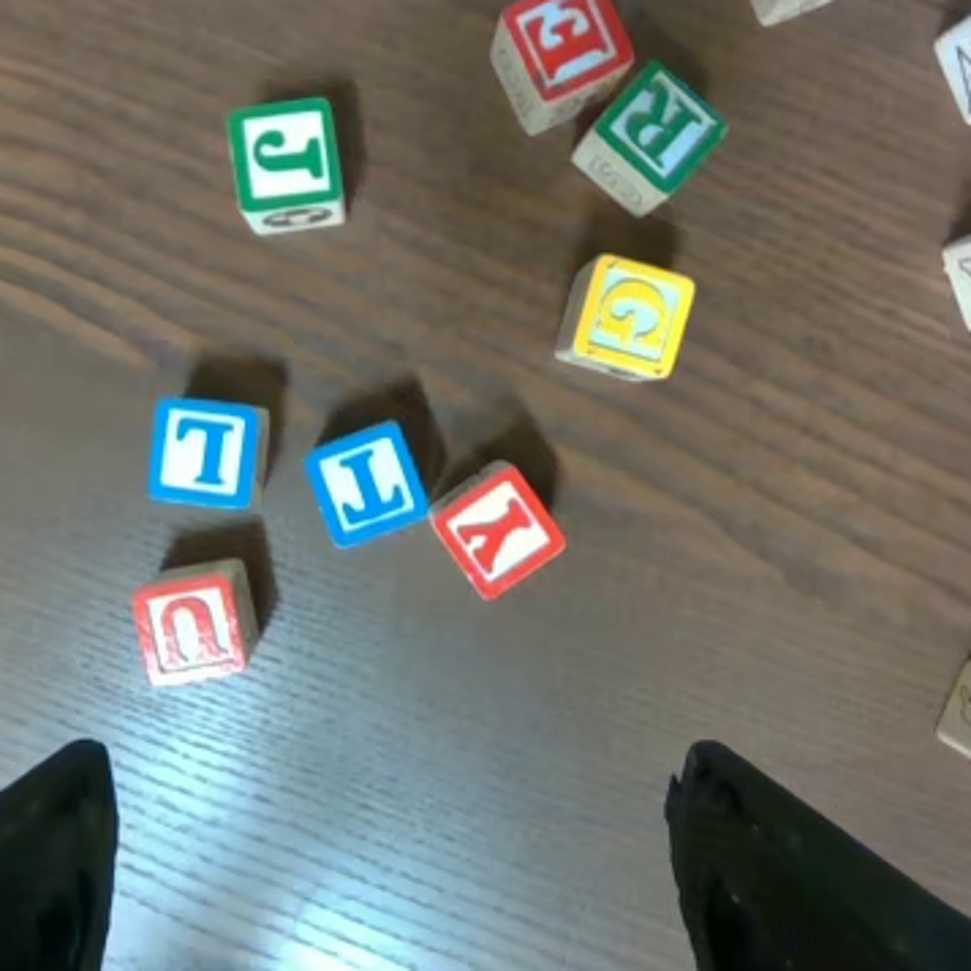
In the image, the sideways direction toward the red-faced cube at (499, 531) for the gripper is right.
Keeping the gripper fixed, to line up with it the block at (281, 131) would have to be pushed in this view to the right.
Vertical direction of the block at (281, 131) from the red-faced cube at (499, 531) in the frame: up
